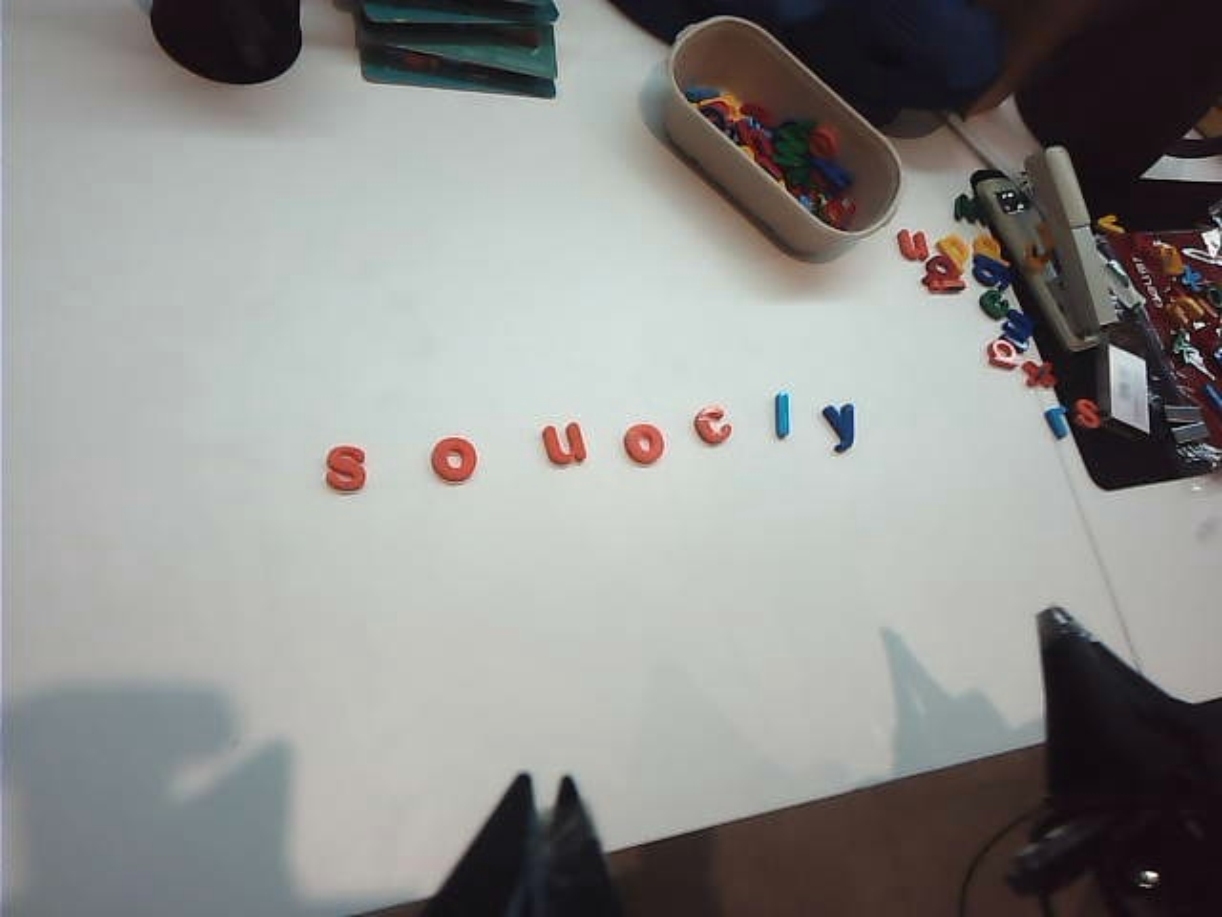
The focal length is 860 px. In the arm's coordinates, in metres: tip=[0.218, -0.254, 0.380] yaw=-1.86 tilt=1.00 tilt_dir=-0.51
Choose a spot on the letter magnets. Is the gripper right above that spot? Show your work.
Letter magnets: pixel (577, 446)
Spot straight below the gripper: (343, 868)
Error right in the picture ≈ 0.094 m
Error up in the picture ≈ 0.226 m
Picture right, in the arm's axes = (cos(yaw), sin(yaw)) = (cos(-1.86), sin(-1.86)) = (-0.285, -0.958)
Picture up, in the arm's axes = (-sin(yaw), cos(yaw)) = (0.958, -0.285)
Move = error right × picture right + error up × picture up = 0.094 × (-0.285, -0.958) + 0.226 × (0.958, -0.285) = (0.190, -0.154) m
Target = tip + move = (0.218, -0.254) + (0.190, -0.154) = (0.408, -0.408) m
Distance to move = √(0.190² + (-0.154)²) = 0.245 m
Lined up (within 0.02 m)? 0.245 ≥ 0.02, so no
